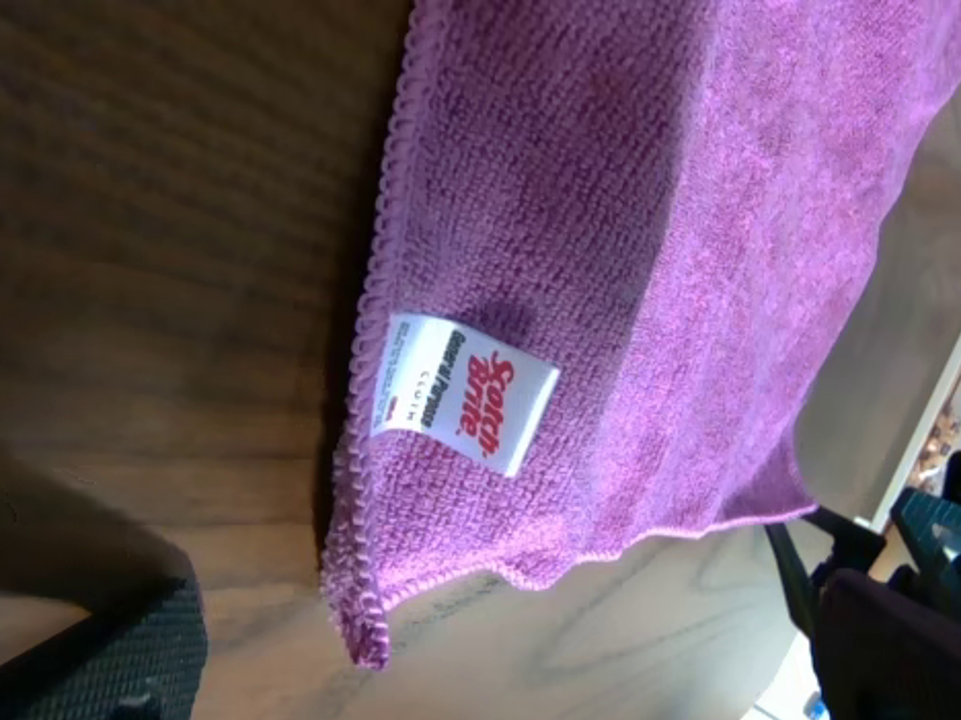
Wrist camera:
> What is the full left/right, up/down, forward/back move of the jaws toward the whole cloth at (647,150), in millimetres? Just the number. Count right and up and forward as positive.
[+28, +55, +52]
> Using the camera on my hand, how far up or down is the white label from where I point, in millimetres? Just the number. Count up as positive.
+22
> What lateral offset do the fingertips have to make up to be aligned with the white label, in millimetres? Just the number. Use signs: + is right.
-4
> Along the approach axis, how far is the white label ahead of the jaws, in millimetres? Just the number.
26
